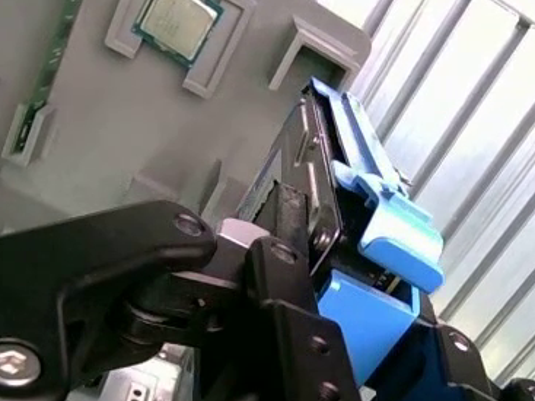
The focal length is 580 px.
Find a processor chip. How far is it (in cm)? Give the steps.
Pixel: (175, 22)
Edges: (147, 1), (208, 36)
Apparent size = sqrt((208 - 147)**2 + (36 - 1)**2) = 70 px
True size ~ 3.6 cm
Distance = focal length * true size / apparent size = 580 * 3.6 / 70 = 29.8 cm
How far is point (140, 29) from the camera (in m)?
0.317
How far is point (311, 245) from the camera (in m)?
0.138
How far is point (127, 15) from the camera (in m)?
0.314
